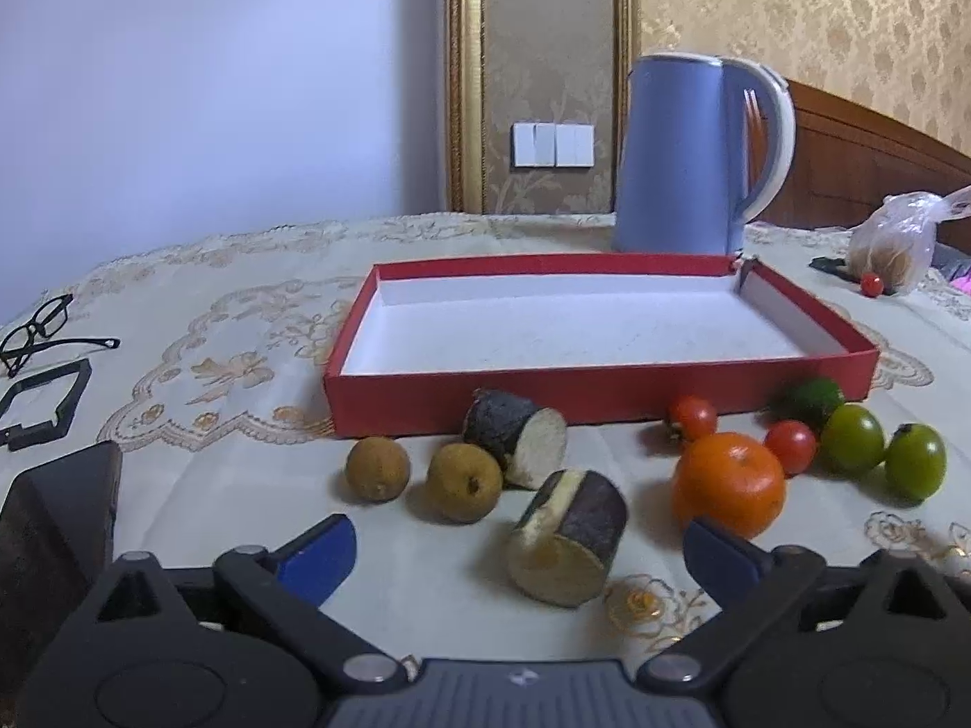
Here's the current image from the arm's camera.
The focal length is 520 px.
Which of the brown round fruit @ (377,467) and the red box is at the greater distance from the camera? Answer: The red box is more distant.
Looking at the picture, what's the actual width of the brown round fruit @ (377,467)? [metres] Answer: Just about 0.027 meters.
